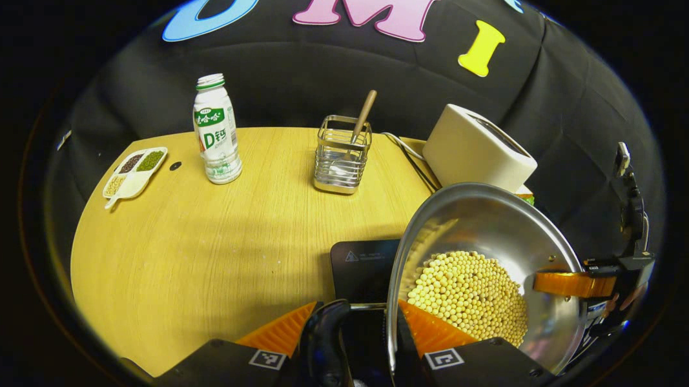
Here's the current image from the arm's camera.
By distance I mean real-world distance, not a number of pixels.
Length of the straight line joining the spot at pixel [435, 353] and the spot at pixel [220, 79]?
Approx. 0.358 meters.
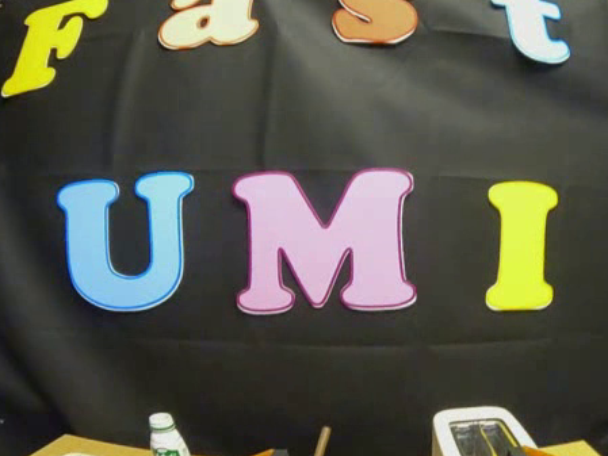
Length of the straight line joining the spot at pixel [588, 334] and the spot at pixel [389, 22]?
Approx. 1.024 meters.
